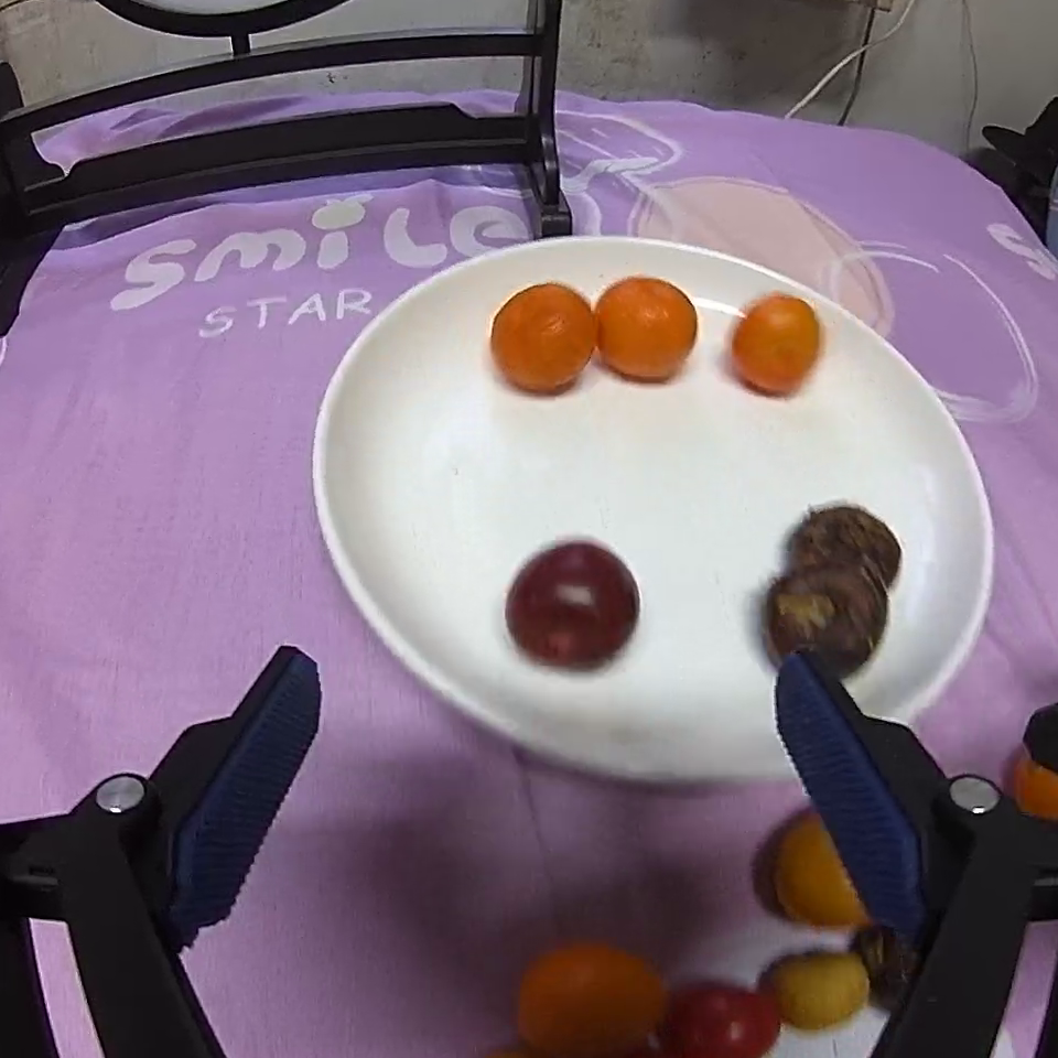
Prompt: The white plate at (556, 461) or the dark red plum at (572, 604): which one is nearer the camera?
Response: dark red plum

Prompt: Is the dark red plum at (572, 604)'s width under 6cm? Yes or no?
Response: yes

